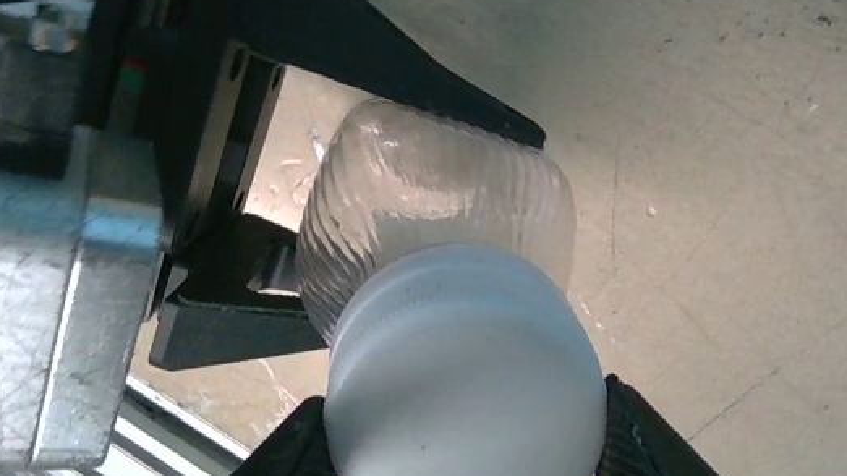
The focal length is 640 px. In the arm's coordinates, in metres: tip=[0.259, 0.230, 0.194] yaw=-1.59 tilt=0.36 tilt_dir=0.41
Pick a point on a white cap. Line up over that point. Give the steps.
White cap: at (460, 373)
Spot straight below the gripper: (539, 214)
Offset right in the picture: about 0.000 m
Offset up in the picture: about 0.011 m (measured in the arm's xy plane; from this camera angle, the point appears below the landing spot)
Picture right, in the arm's axes = (cos(yaw), sin(yaw)) = (cos(-1.59), sin(-1.59)) = (-0.019, -1.000)
Picture up, in the arm's axes = (-sin(yaw), cos(yaw)) = (1.000, -0.019)
Move = offset right * picture right + offset up * picture up = 0.000 * (-0.019, -1.000) + 0.011 * (1.000, -0.019) = (0.011, 0.000) m
Goal = tip + move = (0.259, 0.230) + (0.011, 0.000) = (0.270, 0.230) m
Distance to move = sqrt(0.011^2 + 0.000^2) = 0.011 m
Lined up before the move (within 0.02 m)? 0.011 < 0.02, so yes
